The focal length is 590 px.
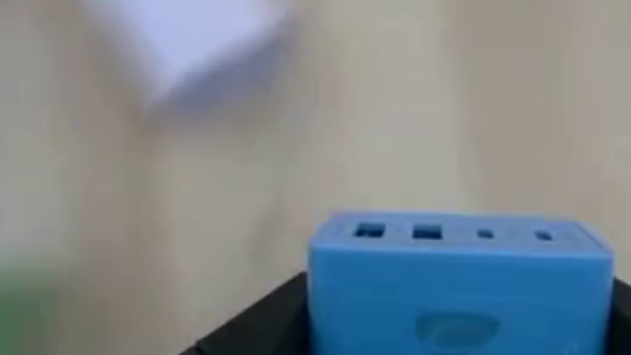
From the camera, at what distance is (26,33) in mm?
188

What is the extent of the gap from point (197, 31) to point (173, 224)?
55 millimetres

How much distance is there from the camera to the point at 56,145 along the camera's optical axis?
181 millimetres

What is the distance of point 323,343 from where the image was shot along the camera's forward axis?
0.086 m

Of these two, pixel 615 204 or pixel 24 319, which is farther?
pixel 615 204

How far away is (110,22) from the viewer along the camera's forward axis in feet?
0.619

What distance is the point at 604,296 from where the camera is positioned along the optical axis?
7.9 centimetres

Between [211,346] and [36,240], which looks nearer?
[211,346]

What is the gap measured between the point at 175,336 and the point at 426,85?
10.7cm

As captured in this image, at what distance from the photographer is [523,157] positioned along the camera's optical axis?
183 millimetres

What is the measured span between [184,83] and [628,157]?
5.55 inches

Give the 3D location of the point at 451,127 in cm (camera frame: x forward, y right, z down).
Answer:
(18.5, 4.4, -1.6)

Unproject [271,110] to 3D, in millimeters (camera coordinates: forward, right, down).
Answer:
(184, -13, -20)

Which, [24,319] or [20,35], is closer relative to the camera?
[24,319]

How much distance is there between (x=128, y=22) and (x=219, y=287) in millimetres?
76

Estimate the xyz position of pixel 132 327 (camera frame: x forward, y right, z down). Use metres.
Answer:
(0.171, -0.050, 0.042)

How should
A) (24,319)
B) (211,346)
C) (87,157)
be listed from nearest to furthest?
(211,346) < (24,319) < (87,157)

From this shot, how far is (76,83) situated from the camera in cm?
18.5

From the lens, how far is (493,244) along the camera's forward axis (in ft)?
0.280

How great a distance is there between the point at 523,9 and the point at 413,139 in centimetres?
6.1

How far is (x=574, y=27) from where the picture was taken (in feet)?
0.633

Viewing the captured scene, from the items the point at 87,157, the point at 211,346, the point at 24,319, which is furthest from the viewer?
the point at 87,157

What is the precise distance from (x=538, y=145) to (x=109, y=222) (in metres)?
0.133
